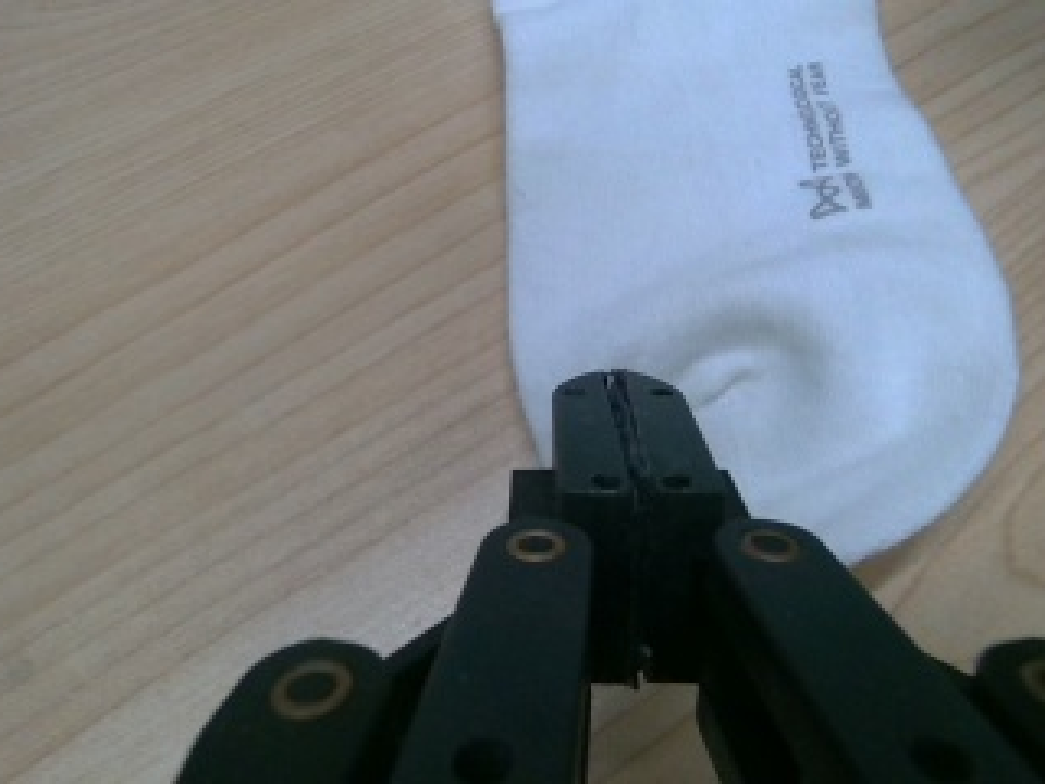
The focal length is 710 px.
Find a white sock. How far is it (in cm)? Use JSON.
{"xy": [752, 259], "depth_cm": 11.3}
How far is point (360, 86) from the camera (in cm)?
16.1
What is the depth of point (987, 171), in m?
0.134
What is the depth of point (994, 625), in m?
0.103
